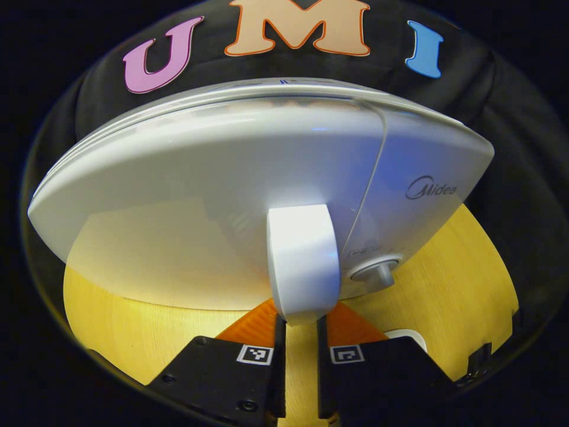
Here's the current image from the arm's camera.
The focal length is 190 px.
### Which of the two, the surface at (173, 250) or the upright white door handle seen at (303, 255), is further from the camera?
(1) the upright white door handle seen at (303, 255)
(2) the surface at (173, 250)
(2)

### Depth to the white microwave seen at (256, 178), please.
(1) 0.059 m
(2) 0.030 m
(1)

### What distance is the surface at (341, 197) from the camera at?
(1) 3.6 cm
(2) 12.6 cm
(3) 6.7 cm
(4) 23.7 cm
(3)

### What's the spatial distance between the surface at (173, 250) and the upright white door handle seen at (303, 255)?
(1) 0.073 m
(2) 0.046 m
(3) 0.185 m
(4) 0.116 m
(1)

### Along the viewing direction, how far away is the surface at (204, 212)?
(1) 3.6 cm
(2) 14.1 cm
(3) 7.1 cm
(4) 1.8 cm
(3)

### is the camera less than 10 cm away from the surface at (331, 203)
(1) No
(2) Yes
(2)

